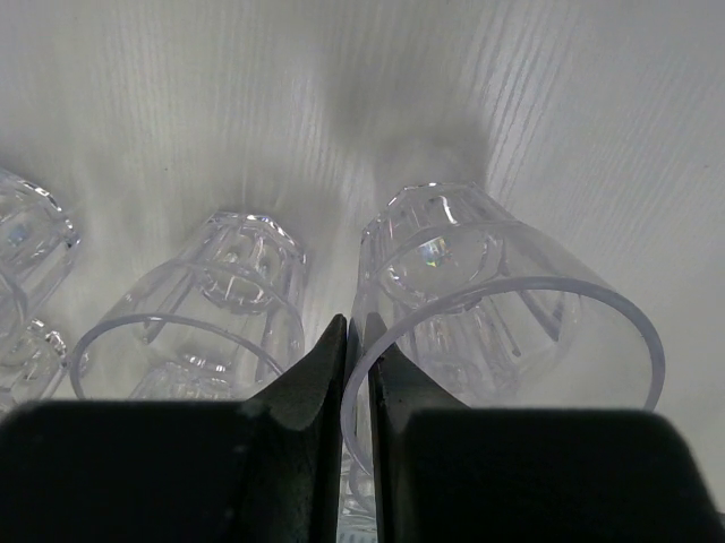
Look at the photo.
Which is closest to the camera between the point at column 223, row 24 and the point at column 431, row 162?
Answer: the point at column 223, row 24
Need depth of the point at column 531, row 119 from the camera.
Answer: 7.3 in
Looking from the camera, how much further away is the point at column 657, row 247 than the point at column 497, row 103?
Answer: 1.4 in
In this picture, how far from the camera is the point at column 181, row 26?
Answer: 6.7 in
